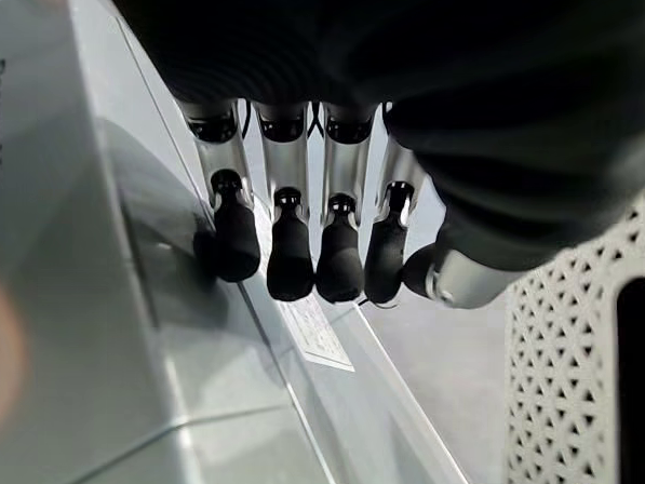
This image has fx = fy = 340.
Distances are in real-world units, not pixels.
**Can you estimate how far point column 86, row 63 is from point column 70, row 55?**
0.8 cm

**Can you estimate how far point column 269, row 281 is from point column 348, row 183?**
4.9 cm

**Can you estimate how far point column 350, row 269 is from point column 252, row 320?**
4.2 cm

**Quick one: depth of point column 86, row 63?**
11.8 cm

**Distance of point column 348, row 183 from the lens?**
13.2 cm

